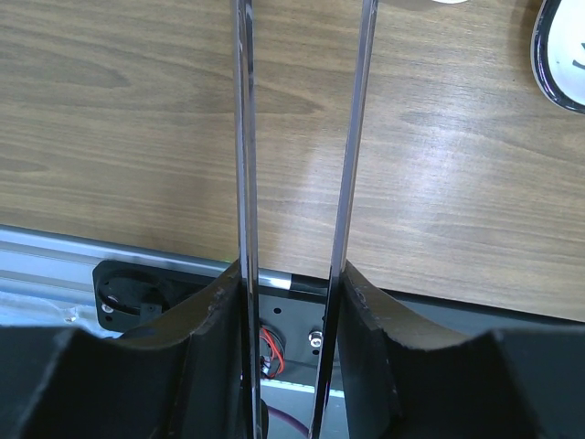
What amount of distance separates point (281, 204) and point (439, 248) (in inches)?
4.85

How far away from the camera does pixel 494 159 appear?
9.27 inches

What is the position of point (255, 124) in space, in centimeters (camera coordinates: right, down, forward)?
(-2.6, -6.3, 23.1)

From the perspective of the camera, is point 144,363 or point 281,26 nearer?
point 144,363

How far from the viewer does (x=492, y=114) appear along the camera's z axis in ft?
0.729

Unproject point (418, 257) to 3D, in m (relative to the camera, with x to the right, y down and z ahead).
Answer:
(0.094, 0.027, 0.274)

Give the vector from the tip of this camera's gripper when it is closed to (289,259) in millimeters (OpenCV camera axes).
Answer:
(-3, 11, 129)

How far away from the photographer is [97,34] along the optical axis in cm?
20.9

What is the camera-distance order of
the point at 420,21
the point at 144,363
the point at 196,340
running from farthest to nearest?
the point at 420,21 → the point at 196,340 → the point at 144,363

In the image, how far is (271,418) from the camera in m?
0.367

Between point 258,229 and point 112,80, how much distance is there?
0.135 metres

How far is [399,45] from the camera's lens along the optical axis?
20.6 centimetres

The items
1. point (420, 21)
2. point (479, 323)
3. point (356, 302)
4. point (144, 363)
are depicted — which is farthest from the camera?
point (479, 323)

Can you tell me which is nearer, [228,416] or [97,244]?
[228,416]

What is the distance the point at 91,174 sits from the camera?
251 mm

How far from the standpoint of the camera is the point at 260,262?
0.923ft

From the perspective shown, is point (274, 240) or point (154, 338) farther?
point (274, 240)

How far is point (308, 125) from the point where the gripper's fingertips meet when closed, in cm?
11.4

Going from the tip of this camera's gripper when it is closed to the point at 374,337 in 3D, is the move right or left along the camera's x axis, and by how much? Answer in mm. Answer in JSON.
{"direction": "right", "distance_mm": 18}

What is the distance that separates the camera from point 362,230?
265mm

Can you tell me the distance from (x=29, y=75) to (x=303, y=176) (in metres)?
0.184

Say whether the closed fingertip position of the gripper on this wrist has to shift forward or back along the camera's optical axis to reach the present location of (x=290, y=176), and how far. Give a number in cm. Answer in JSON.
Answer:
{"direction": "forward", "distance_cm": 9.7}

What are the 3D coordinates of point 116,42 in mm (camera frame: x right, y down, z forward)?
(-107, -107, 211)

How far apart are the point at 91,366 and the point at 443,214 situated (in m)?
0.252

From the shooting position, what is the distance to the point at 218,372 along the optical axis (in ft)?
0.290

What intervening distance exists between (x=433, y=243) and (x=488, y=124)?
0.298 ft

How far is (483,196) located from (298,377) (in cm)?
22.3
